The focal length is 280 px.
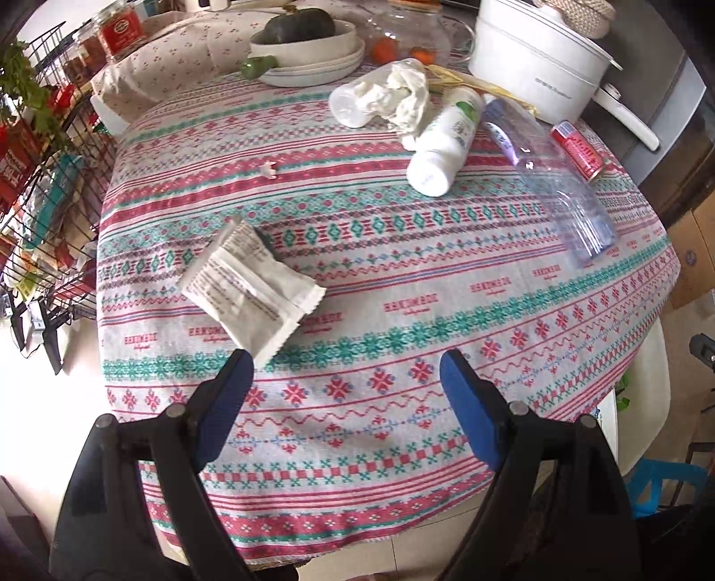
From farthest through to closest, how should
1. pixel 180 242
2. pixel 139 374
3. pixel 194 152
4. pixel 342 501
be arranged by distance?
1. pixel 194 152
2. pixel 180 242
3. pixel 139 374
4. pixel 342 501

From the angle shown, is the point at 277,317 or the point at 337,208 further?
the point at 337,208

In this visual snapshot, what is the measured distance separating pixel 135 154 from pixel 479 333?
0.43 m

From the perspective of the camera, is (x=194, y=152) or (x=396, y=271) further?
(x=194, y=152)

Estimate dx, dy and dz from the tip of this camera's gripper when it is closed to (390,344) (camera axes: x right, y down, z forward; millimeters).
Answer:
(30, 7, 47)

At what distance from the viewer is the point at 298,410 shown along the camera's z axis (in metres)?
0.16

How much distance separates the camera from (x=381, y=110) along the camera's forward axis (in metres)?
0.22

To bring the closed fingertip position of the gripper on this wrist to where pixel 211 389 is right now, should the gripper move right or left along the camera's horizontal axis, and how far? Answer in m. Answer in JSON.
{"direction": "left", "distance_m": 0.046}

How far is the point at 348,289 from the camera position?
0.19 meters

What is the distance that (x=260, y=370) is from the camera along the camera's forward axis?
0.544 ft

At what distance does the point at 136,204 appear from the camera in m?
0.22

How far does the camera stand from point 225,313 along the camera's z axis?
0.16 meters

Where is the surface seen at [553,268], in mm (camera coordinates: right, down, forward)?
(193, -12, 203)

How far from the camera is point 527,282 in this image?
19.6 cm

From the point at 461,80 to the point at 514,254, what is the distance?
20.6 centimetres

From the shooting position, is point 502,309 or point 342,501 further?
point 502,309

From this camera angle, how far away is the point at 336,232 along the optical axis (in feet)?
0.69

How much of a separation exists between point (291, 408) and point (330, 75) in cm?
36.6

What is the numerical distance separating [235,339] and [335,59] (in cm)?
33.5

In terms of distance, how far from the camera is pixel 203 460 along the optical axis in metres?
0.06

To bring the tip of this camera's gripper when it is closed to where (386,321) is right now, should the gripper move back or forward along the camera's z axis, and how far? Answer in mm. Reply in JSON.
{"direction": "forward", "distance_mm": 53}

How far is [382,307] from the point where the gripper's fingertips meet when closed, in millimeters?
65

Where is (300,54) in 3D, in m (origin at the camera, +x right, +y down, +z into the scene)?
(-0.053, -0.271, 0.242)

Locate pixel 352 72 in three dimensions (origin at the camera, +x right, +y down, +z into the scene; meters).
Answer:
(0.010, -0.299, 0.310)

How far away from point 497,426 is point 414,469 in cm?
10.8

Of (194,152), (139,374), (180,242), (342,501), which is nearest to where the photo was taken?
(342,501)

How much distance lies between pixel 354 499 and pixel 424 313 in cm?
13.5
